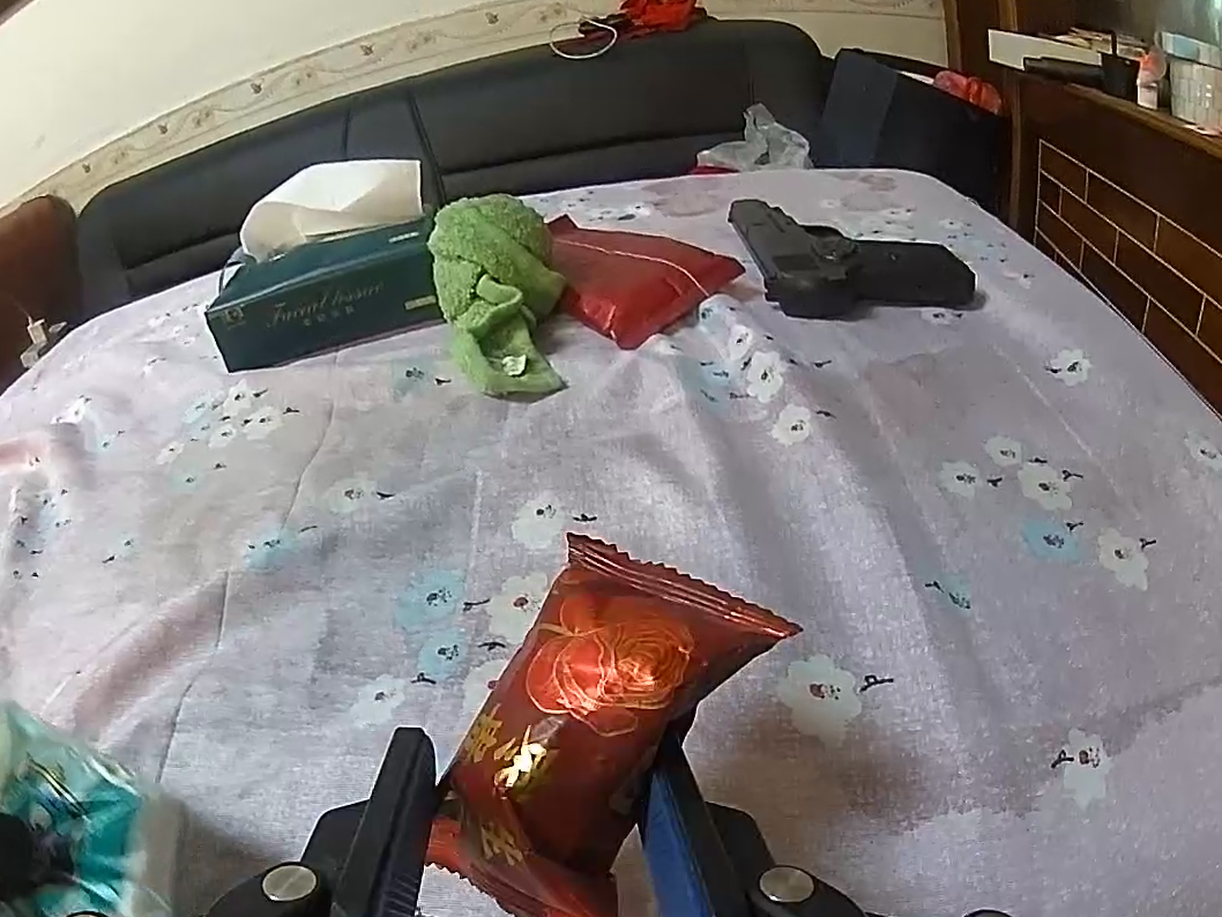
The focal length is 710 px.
With the red snack packet located at [628, 640] as reference, answer right or left: where is the green tissue box located at [320, 296] in the image?
Answer:
left
Moving the green tissue box located at [320, 296] so it sits at the red snack packet located at [628, 640]: farther from the camera, or closer to the camera?
Answer:
closer
In camera terms, the target is the green cloth located at [493, 280]: what left/right, up/down and forward/back move should the red snack packet located at [628, 640] make to get there?
Answer:
left: 0.033 m, up: 0.151 m, forward: 0.215 m
Should the green tissue box located at [320, 296] go down or up in the frame in order to reach the red snack packet located at [628, 640]?
Answer:
down
Is the green cloth located at [493, 280] too wide for the fingers, given they open to 0.03 m? Return a boolean.
Answer:
true
